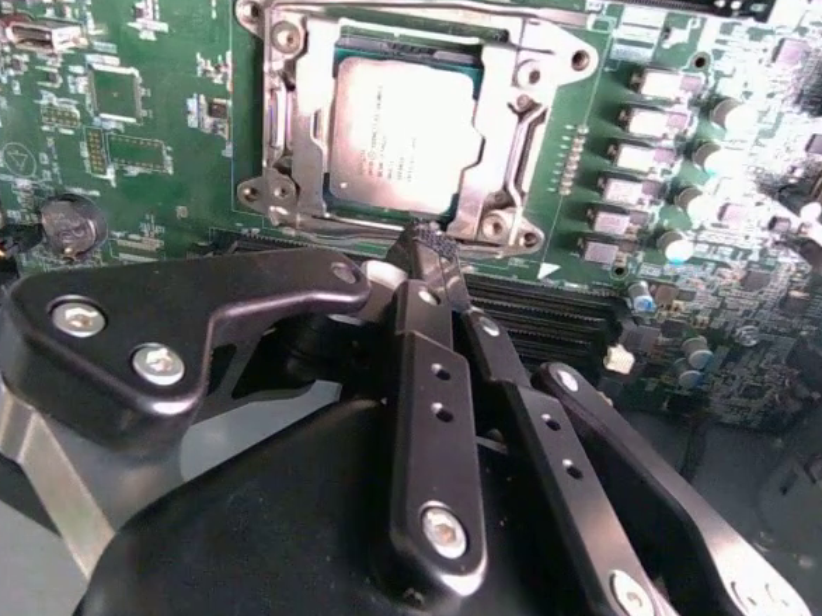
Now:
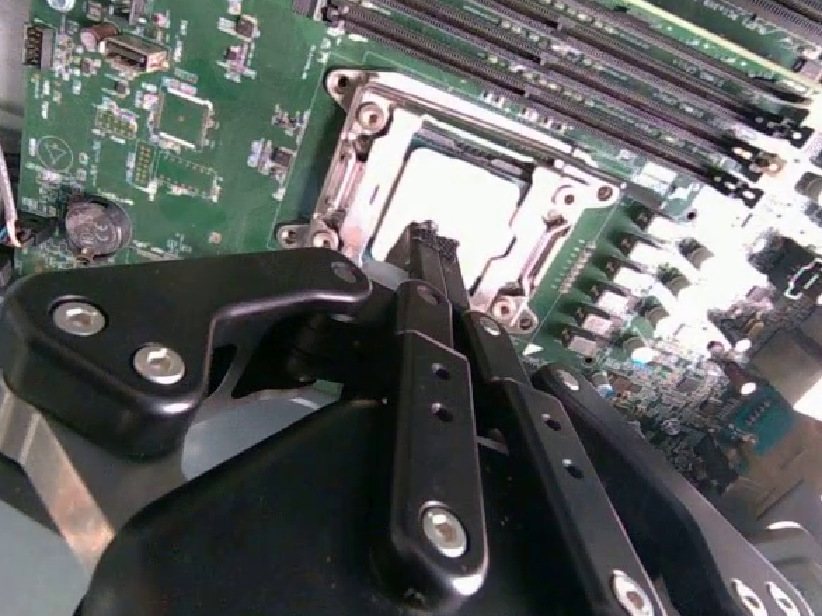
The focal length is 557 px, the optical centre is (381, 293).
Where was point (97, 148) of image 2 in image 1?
[52, 144]
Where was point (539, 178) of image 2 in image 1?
[490, 60]
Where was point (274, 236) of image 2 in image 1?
[235, 197]
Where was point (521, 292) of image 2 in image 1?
[511, 203]
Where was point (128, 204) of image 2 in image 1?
[95, 195]
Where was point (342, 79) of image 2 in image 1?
[253, 6]
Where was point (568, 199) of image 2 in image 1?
[534, 77]
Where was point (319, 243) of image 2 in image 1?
[277, 194]
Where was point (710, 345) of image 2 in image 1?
[772, 224]
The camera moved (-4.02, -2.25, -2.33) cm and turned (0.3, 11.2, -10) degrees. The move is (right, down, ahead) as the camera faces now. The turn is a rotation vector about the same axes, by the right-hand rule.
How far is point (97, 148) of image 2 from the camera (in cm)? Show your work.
In image 1: (52, 144)
Lens distortion: small
With the camera's turn undone = (52, 144) rotated by (-0.3, -11.2, 10) degrees = (-77, 52)
Parallax in x = -77 - 97 = -174 px
Pixels from centre = -77 - 381 = -458 px
Depth = (focal length * move right - pixels from centre * move ahead) / parallax = (557 * (-4.02) - (-458) * (-2.33)) / (-174) = (-2239.14 - 1067.14) / (-174) = -3306.28 / (-174) = 19.0 cm
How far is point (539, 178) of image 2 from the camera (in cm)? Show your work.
In image 1: (490, 60)
Lens distortion: small
With the camera's turn undone = (490, 60) rotated by (-0.3, -11.2, 10) degrees = (417, 82)
Parallax in x = 417 - 539 = -122 px
Pixels from centre = 417 - 381 = 36 px
Depth = (focal length * move right - pixels from centre * move ahead) / parallax = (557 * (-4.02) - 36 * (-2.33)) / (-122) = (-2239.14 - (-83.88)) / (-122) = -2155.26 / (-122) = 17.7 cm
